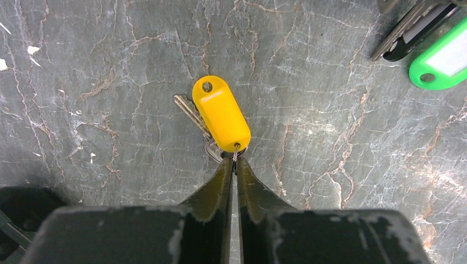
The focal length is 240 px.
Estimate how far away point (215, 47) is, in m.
0.128
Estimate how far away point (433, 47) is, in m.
0.108
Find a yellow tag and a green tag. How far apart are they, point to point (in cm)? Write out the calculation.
Yellow tag: at (215, 101), depth ~ 12.6 cm
Green tag: at (438, 68), depth ~ 11.2 cm
Gap across the image ~ 10.8 cm
Depth gap = 12.6 - 11.2 = 1.4 cm
Distance = sqrt(gap across the image**2 + depth gap**2) = sqrt(10.8**2 + 1.4**2) = 10.9 cm
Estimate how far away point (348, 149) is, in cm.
14.4
